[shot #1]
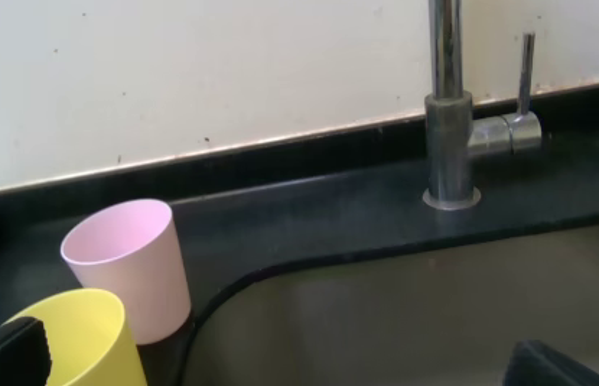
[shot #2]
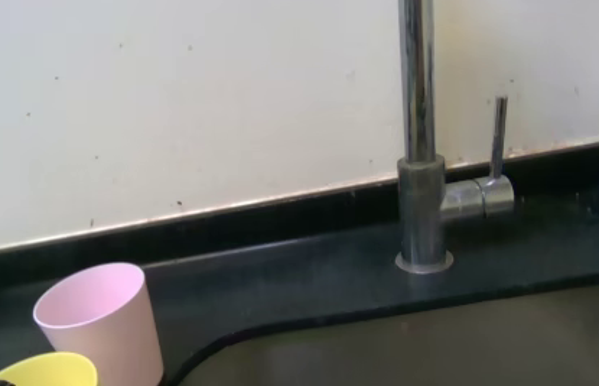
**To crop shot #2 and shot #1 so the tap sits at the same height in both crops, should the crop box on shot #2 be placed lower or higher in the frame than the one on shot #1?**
lower

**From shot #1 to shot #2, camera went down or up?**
up

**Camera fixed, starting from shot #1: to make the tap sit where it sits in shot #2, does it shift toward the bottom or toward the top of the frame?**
toward the bottom

